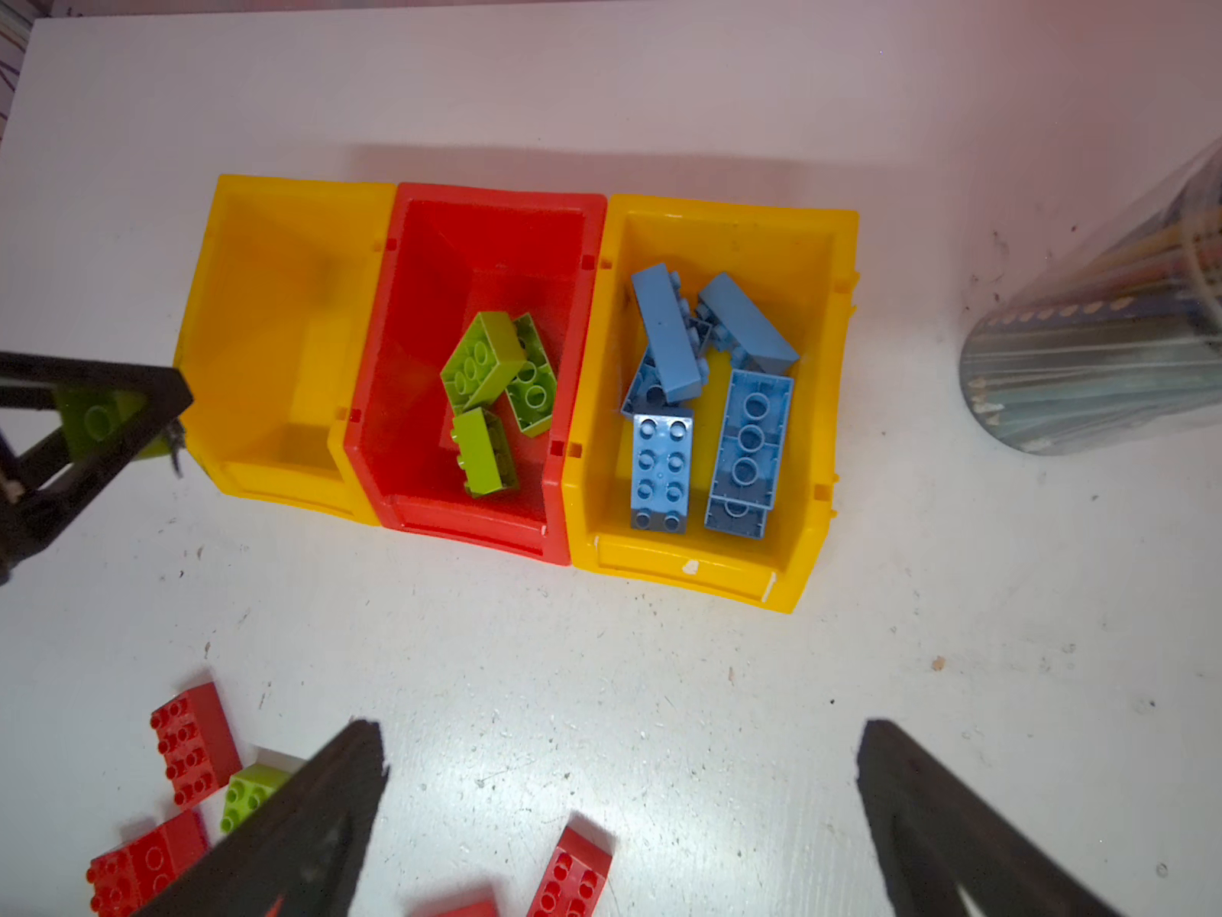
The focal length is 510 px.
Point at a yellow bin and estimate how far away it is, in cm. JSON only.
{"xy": [788, 253], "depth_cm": 26.0}
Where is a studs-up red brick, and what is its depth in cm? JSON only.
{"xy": [197, 746], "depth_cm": 33.2}
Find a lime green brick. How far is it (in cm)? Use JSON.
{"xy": [487, 358], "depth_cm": 29.5}
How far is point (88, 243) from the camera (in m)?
0.430
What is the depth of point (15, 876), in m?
0.367
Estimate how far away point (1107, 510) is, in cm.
27.2
